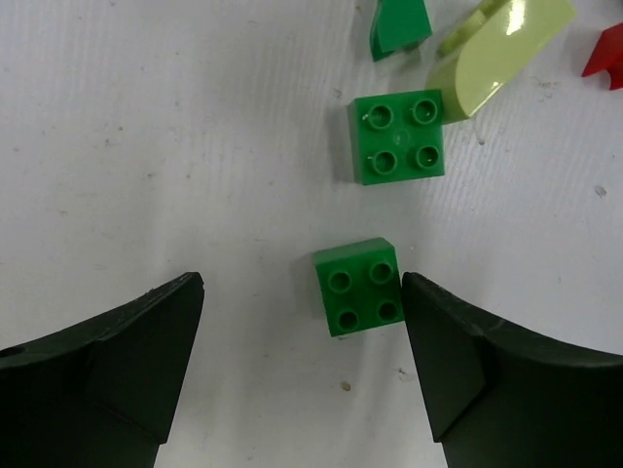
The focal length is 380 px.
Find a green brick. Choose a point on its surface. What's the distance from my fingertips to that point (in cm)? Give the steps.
Where the fingertips would meet: at (299, 281), depth ≈ 14.9 cm
Green brick: at (357, 273), depth ≈ 14.4 cm
Ahead = object depth − fingertip depth = 14.4 − 14.9 = -0.5 cm
Right of the fingertips ≈ 2.2 cm
Down from the fingertips ≈ -0.3 cm
Straight-line distance = √(ahead² + right² + down²) = √((-0.5)² + 2.2² + (-0.3)²) = 2.3 cm
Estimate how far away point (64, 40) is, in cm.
14.0
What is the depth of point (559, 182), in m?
0.163
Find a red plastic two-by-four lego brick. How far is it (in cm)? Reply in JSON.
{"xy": [606, 58], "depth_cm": 14.8}
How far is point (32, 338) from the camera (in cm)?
16.3
